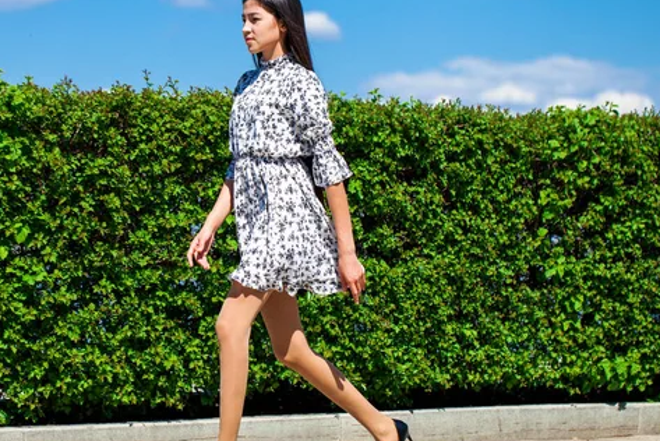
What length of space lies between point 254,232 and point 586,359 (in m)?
4.29

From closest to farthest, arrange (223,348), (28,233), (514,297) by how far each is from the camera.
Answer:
(223,348), (28,233), (514,297)

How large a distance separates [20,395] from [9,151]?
5.06ft

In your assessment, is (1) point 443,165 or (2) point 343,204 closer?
(2) point 343,204

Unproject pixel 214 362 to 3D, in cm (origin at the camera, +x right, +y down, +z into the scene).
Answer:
(-77, 94, 779)

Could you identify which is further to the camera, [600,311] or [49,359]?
[600,311]

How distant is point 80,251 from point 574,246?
152 inches

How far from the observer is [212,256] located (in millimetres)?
7808

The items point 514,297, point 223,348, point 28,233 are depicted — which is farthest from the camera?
point 514,297

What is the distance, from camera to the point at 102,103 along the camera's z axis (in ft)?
24.6

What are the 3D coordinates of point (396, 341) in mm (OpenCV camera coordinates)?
(479, 864, 8389)

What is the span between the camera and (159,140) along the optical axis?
7.56m

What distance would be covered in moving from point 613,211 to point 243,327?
4.53 m

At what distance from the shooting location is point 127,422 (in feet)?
25.3

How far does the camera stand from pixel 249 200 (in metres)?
5.75

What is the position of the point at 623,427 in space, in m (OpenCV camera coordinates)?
(2.29, 1.62, 9.19)

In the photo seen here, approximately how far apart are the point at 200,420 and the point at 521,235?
2.85 m

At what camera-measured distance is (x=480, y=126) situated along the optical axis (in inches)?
340

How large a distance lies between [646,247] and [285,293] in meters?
4.56

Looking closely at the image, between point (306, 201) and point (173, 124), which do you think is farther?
point (173, 124)

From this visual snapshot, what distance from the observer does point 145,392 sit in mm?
7660

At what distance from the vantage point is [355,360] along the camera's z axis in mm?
8241

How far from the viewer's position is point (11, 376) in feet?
24.3
